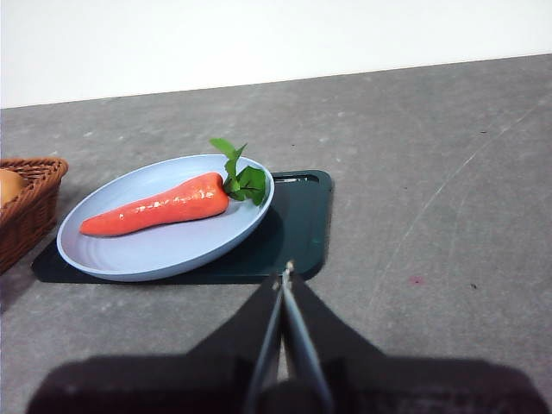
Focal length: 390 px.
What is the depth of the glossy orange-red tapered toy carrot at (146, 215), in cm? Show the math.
Actual size ≈ 13.5 cm
Edge pixels: (88, 235), (224, 189)
Apparent size = sqrt((224 - 88)^2 + (235 - 189)^2) = 144 px
Distance = focal length * actual size / apparent size = 390 * 13.5 / 144 = 36.6 cm
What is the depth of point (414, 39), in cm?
68.9
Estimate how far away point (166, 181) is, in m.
0.444
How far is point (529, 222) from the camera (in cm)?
32.0
